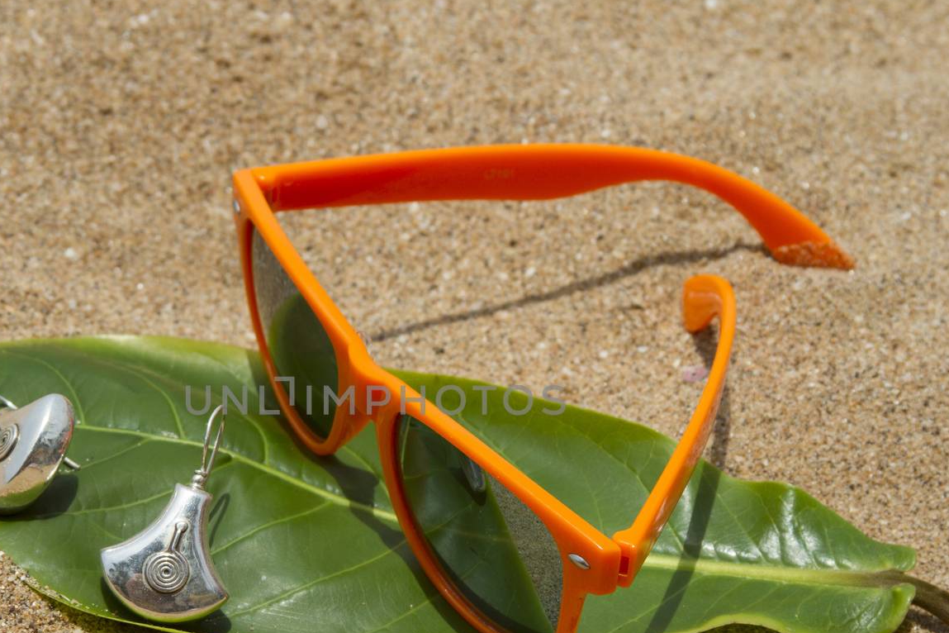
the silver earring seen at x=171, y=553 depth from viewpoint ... 13.7 inches.
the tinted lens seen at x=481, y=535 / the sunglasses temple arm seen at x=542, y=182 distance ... 5.1 inches.
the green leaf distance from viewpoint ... 15.0 inches.
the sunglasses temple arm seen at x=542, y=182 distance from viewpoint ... 17.7 inches.
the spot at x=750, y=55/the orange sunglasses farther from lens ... The spot at x=750, y=55.
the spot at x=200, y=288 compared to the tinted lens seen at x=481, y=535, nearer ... The tinted lens seen at x=481, y=535.
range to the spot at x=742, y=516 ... 14.8 inches.
